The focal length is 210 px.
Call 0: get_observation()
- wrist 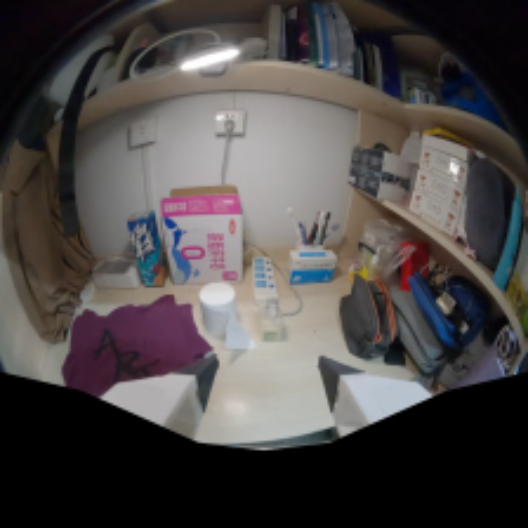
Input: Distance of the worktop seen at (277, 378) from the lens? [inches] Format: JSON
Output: {"result_in": 14.9}
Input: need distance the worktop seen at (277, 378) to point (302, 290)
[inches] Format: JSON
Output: {"result_in": 11.9}
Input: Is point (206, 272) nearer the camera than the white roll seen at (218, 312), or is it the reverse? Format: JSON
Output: {"result": "white roll seen at (218, 312)"}
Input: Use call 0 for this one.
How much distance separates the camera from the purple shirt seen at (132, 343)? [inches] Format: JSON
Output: {"result_in": 15.7}
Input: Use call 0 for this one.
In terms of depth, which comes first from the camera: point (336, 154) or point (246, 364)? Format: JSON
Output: {"result": "point (246, 364)"}
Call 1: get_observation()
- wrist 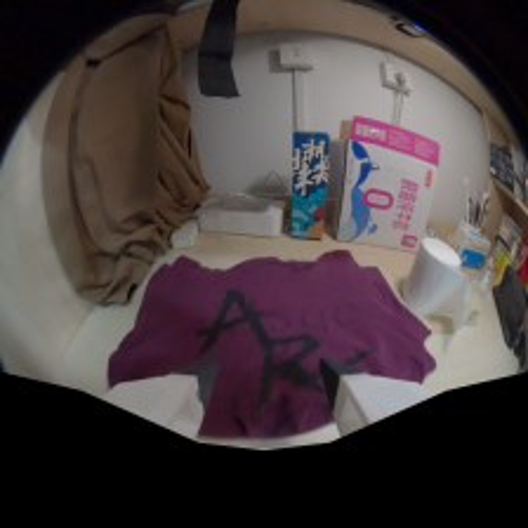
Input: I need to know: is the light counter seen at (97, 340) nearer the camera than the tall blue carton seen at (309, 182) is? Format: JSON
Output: {"result": true}
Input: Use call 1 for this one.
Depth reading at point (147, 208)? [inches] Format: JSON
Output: {"result_in": 12.8}
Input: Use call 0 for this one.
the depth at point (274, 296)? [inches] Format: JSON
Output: {"result_in": 21.6}
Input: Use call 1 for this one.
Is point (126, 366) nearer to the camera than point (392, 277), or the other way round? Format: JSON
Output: {"result": "point (126, 366)"}
